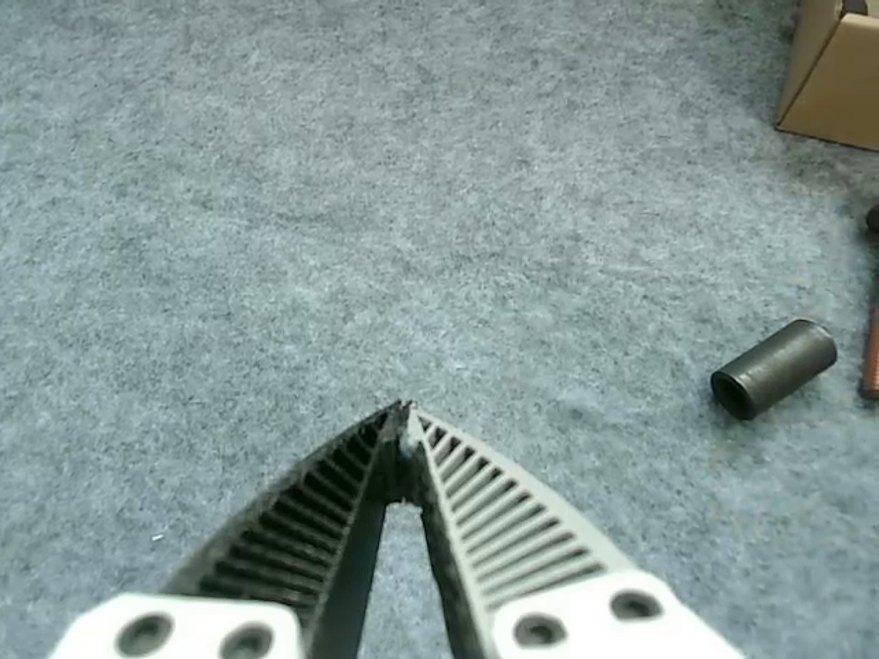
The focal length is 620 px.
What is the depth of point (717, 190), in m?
0.235
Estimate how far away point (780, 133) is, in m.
0.244
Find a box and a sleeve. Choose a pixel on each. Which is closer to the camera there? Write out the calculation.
Box: at (831, 70), depth ≈ 21.4 cm
Sleeve: at (772, 365), depth ≈ 18.9 cm
Compare the depths: 18.9 < 21.4
Answer: sleeve
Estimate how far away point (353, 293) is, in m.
0.227
